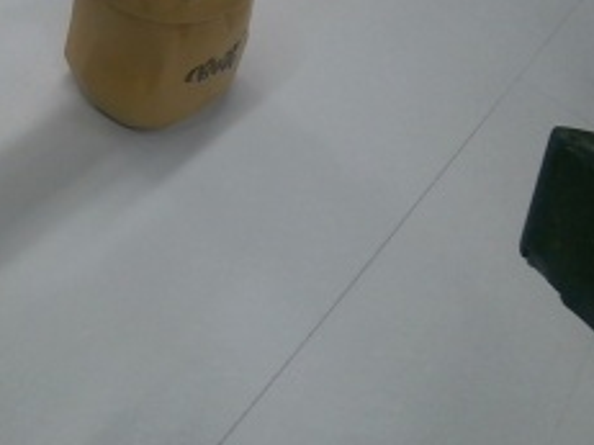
**Question:** Which one is closer to the lens, the pot at (163, 32) or the spot at (111, 435), in this image?
**Answer:** spot at (111, 435)

**Question:** Is the spot at (173, 237) in excess of 55 centimetres from the lens? True or false?
**Answer:** False.

**Question:** Estimate depth: the spot at (34, 29). Give it in centimetres.
**Answer:** 27

